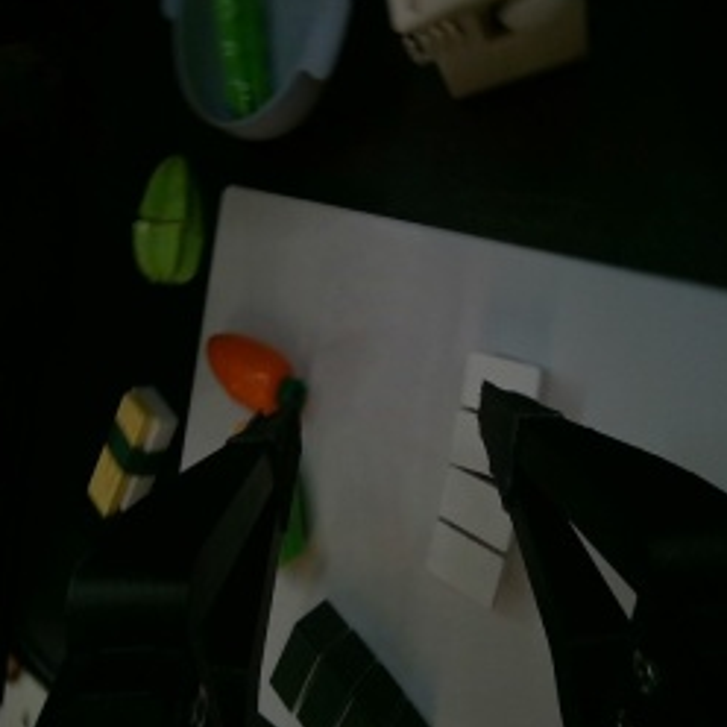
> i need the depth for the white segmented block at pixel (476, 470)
23.1 centimeters
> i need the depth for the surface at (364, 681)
26.4 centimeters
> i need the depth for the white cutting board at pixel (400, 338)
29.1 centimeters
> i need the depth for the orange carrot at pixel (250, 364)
30.9 centimeters
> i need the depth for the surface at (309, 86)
28.4 centimeters
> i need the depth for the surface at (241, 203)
35.6 centimeters
